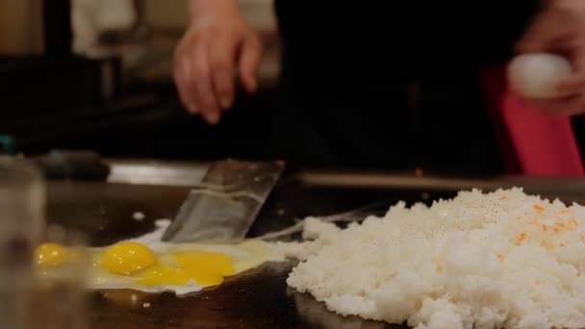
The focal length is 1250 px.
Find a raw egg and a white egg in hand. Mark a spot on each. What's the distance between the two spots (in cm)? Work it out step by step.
Raw egg: at (160, 265), depth ~ 99.4 cm
White egg in hand: at (538, 74), depth ~ 111.6 cm
Difference across the image ~ 36.3 cm
Depth difference = 111.6 - 99.4 = 12.2 cm
Total distance = sqrt(difference across the image**2 + depth difference**2) = sqrt(36.3**2 + 12.2**2) = 38.3 cm
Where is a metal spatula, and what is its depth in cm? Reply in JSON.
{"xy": [224, 202], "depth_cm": 113.2}
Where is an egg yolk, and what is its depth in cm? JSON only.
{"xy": [190, 269], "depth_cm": 98.3}
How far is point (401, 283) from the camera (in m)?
0.885
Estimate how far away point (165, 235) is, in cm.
106.7
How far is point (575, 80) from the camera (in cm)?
110.6
